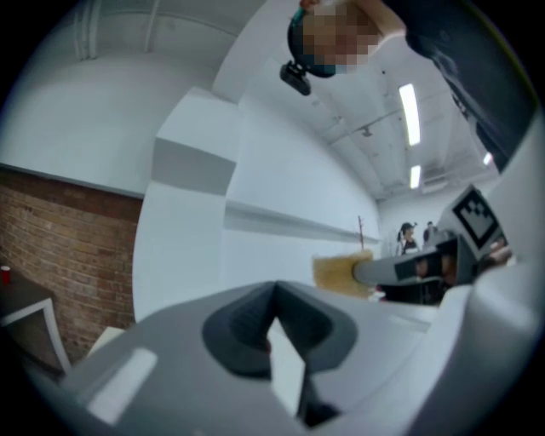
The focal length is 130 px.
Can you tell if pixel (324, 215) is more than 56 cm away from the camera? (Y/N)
Y
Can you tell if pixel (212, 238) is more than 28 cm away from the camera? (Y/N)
Y
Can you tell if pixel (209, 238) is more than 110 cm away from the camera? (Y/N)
N
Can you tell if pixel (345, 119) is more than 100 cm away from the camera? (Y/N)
Y
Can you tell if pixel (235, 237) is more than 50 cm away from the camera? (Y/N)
Y
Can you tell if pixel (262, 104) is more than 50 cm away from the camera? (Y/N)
Y
